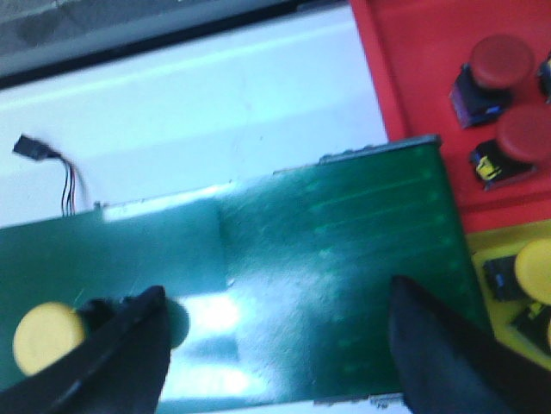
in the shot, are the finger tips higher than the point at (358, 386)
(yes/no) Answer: Yes.
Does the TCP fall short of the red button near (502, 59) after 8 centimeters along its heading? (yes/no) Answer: yes
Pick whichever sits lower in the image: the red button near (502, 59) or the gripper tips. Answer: The gripper tips are lower in the image.
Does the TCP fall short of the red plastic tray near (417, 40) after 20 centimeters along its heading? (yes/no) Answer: yes
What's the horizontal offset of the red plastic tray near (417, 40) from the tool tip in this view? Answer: Looks like 119 millimeters right.
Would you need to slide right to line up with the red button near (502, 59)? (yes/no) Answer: yes
